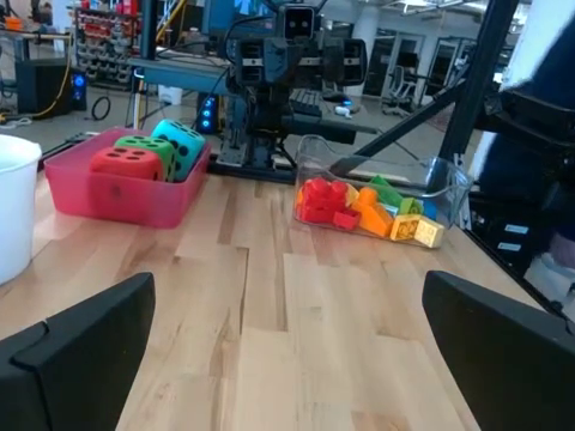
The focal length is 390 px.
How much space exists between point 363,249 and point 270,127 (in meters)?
0.299

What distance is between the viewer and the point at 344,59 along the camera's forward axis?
0.561 meters

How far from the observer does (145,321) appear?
0.097 metres

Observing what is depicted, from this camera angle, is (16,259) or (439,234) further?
(439,234)

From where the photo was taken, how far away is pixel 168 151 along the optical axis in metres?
0.587

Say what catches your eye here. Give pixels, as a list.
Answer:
- clear tray (449,180)

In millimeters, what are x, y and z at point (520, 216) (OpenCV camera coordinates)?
(461, 1, 805)

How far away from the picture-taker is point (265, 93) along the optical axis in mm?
682

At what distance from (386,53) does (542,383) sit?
4887mm

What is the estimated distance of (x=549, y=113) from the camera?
0.721 m

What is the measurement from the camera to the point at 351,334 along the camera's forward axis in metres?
0.376

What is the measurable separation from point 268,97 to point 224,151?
0.164m

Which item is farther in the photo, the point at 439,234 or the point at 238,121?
the point at 238,121

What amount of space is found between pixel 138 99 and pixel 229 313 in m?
1.099

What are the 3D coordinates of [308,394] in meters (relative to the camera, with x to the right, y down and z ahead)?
(0.016, 0.139, 0.300)

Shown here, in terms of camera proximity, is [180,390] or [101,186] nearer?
[180,390]

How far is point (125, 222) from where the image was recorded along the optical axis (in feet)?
1.641

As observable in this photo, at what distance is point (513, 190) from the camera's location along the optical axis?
0.865 meters
